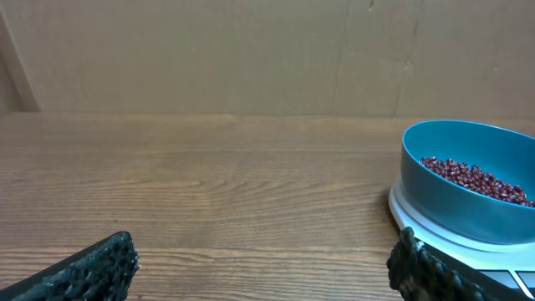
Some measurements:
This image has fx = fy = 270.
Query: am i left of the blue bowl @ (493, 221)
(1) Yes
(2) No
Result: (1) Yes
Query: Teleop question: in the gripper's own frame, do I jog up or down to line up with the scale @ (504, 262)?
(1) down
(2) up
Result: (1) down
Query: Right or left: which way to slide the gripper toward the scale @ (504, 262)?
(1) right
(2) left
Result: (1) right
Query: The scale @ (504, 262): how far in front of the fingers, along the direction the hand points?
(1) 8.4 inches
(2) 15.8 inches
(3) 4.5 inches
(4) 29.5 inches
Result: (3) 4.5 inches
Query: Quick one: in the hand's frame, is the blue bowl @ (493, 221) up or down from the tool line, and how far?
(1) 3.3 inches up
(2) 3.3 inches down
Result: (2) 3.3 inches down
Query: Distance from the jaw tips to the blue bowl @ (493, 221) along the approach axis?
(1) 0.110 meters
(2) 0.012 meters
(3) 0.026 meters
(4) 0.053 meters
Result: (1) 0.110 meters
